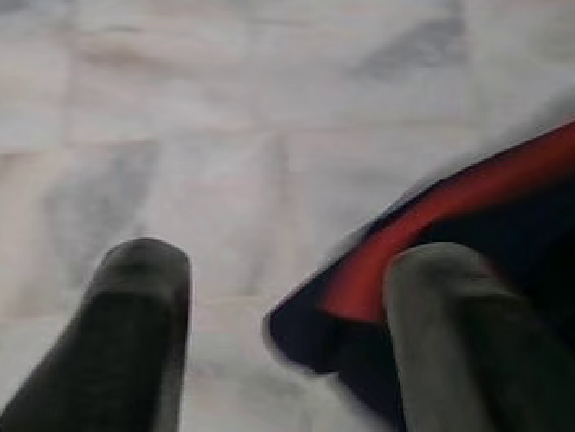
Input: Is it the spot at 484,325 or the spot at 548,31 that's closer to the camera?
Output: The spot at 484,325
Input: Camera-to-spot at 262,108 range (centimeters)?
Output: Approx. 92.9 cm
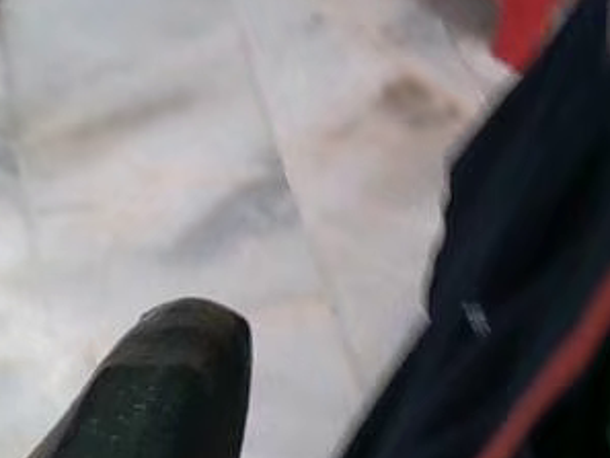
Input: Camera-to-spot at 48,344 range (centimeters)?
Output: Approx. 91.9 cm
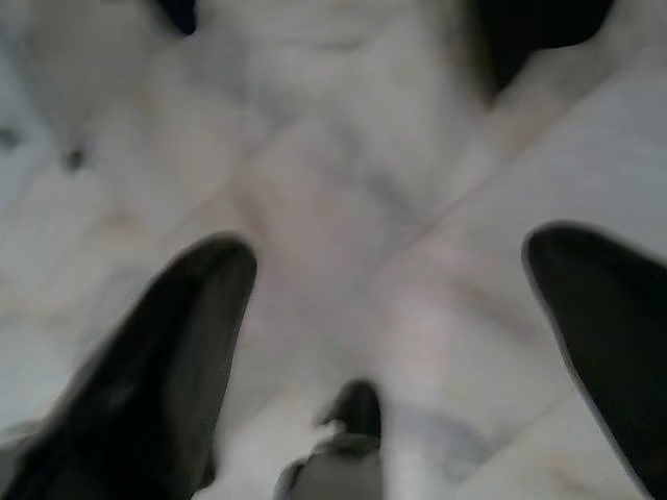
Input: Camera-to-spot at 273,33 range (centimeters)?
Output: Approx. 79.5 cm
